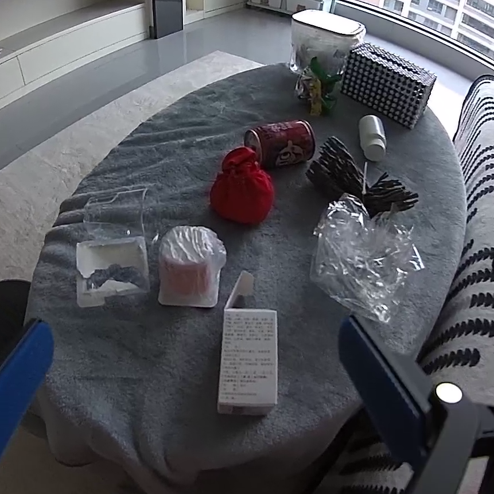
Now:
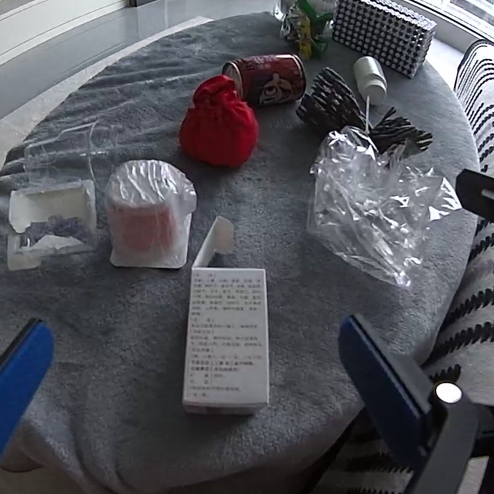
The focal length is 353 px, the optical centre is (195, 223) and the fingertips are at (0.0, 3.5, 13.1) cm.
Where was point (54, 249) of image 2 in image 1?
[115, 291]
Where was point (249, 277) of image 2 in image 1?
[265, 316]
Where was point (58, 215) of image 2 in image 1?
[116, 264]
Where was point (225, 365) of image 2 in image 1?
[247, 378]
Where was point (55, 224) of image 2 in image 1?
[114, 270]
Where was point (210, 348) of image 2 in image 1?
[236, 366]
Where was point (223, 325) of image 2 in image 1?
[246, 350]
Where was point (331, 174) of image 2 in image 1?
[329, 237]
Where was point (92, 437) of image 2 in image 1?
[148, 432]
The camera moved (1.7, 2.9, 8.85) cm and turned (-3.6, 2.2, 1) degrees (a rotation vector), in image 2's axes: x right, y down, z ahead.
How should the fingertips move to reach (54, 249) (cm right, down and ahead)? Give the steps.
In image 1: (115, 291)
Lens distortion: too large to triangulate
Depth ~ 26.1 cm
Right of the camera ~ -11.0 cm
Down from the camera ~ 2.0 cm
From the fingertips = (right, down, depth) - fingertips = (-11.0, 2.0, 26.1) - (0.0, 3.5, 13.1) = (-11.0, -1.5, 13.0) cm
Between the fingers? no
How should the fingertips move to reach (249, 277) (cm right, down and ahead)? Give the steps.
In image 1: (265, 316)
Lens distortion: too large to triangulate
Depth ~ 21.9 cm
Right of the camera ~ 3.5 cm
Down from the camera ~ 3.4 cm
From the fingertips = (right, down, depth) - fingertips = (3.5, 3.4, 21.9) - (0.0, 3.5, 13.1) = (3.5, -0.1, 8.8) cm
Between the fingers? no
